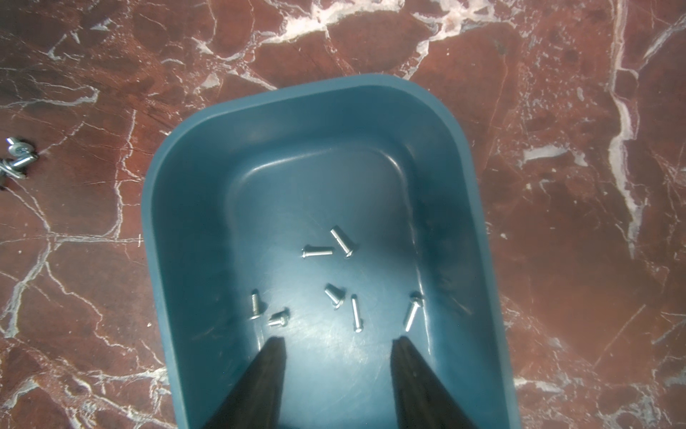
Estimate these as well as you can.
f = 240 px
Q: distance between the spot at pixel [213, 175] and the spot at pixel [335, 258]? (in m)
about 0.101 meters
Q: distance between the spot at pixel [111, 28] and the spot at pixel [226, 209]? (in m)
about 0.159 meters
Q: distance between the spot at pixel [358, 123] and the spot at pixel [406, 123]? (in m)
about 0.032 meters
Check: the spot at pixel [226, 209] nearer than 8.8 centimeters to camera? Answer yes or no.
no
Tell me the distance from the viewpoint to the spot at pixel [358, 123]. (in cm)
about 15.9 centimeters
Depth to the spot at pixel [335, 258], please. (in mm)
about 182 millimeters
